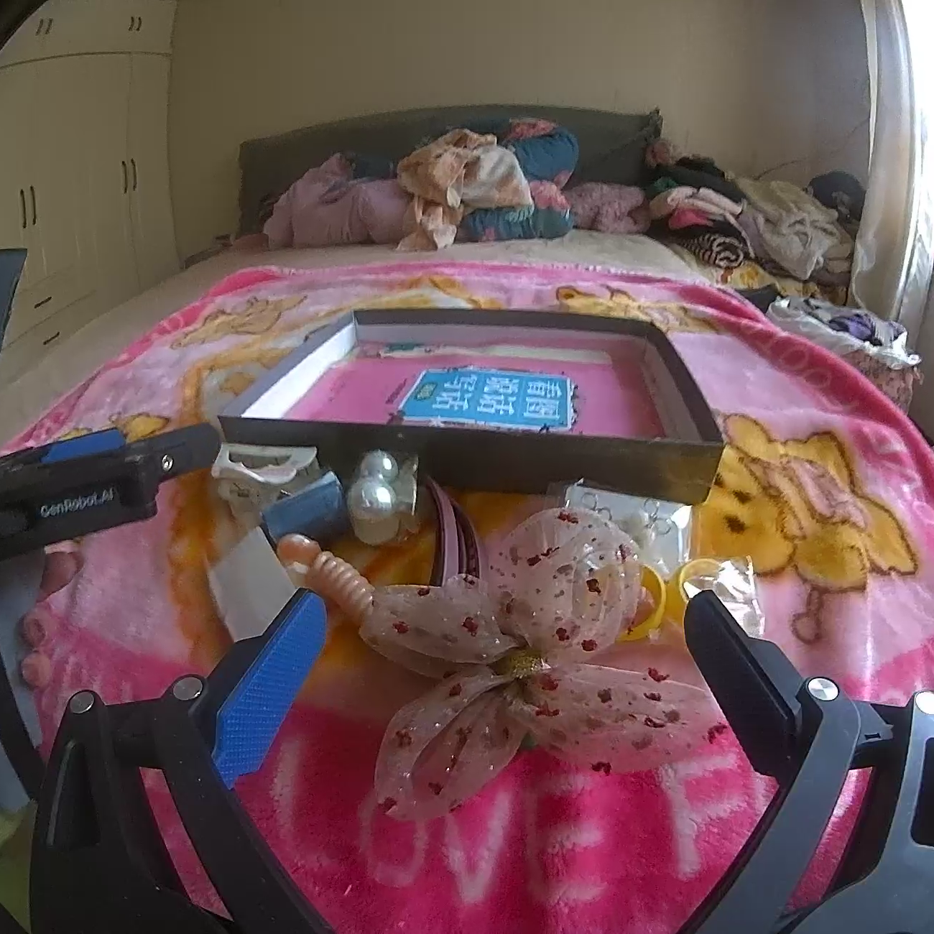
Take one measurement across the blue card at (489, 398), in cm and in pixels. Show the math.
Real size ≈ 12.3 cm
Edges: (409, 393), (572, 404)
Size in the image = √((572 − 409)² + (404 − 393)²) = 163 px
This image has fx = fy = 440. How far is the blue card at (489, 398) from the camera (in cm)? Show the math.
Depth = focal length × real size ÷ size in the image = 440 × 12.3 ÷ 163 = 33.2 cm
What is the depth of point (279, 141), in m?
1.601
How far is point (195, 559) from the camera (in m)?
0.193
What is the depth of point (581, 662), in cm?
12.1
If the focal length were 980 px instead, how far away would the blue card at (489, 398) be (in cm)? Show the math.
Depth = focal length × real size ÷ size in the image = 980 × 12.3 ÷ 163 = 74.0 cm
